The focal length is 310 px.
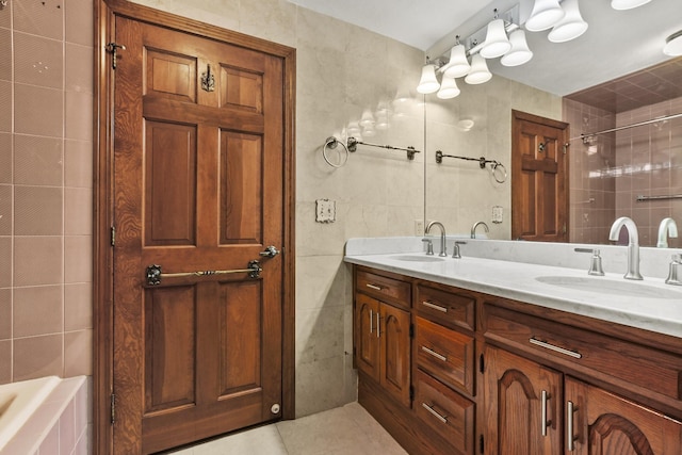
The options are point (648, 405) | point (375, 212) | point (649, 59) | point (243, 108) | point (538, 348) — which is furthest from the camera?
point (375, 212)

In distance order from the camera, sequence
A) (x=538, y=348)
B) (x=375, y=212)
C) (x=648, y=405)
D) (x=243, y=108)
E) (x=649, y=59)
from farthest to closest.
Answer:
1. (x=375, y=212)
2. (x=243, y=108)
3. (x=649, y=59)
4. (x=538, y=348)
5. (x=648, y=405)

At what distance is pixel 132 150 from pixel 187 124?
28 cm

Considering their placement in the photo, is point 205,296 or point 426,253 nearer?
point 205,296

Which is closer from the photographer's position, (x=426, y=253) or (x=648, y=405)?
(x=648, y=405)

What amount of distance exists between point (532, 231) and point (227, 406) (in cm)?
188

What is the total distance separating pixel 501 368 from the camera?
1.03 meters

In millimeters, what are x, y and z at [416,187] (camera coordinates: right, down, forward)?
(546, -294, 2242)

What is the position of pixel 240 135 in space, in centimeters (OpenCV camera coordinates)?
(-55, -50, 169)

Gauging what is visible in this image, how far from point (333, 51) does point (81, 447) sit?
2.36 meters

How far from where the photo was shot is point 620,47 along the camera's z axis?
51.7 inches

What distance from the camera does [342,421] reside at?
5.85 feet

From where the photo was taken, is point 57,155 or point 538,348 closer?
point 538,348

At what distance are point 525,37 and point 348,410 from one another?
237cm

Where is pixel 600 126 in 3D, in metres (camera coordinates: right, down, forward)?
(1.15, -0.45, 1.37)

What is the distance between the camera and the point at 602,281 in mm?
1191

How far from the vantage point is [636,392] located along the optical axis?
71cm

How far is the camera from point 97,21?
1.37 meters

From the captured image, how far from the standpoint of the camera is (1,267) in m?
1.23

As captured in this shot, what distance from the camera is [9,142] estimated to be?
1233 millimetres

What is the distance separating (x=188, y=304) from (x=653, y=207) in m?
2.10

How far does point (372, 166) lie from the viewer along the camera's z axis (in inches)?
81.2

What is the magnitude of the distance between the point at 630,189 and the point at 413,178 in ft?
3.88
